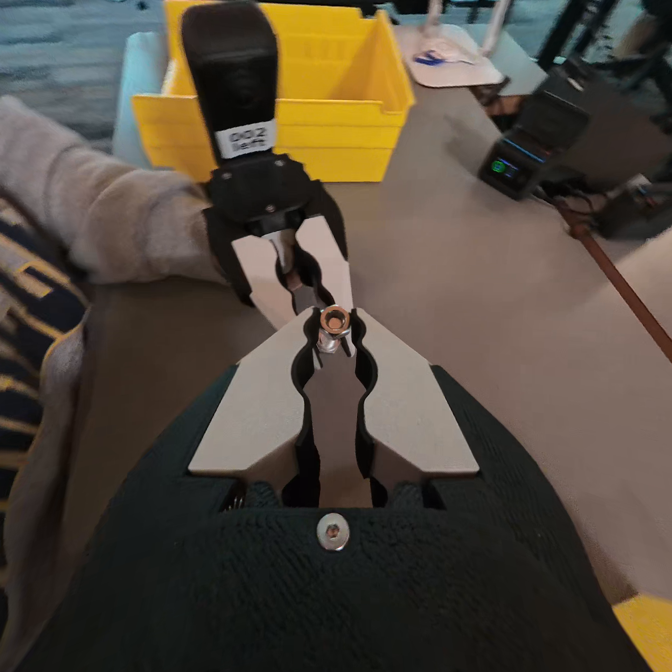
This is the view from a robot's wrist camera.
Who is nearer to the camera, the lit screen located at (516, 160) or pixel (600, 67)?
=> The lit screen located at (516, 160) is nearer.
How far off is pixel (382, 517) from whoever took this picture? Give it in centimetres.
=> Around 5.2 cm.
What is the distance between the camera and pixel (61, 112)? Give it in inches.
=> It's roughly 57.8 in from the lens.
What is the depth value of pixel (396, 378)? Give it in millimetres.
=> Roughly 90 mm from the viewpoint.
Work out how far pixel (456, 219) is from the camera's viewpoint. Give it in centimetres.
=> About 36.9 cm.
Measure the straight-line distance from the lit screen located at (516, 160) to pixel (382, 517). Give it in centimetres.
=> Just about 45.5 cm.
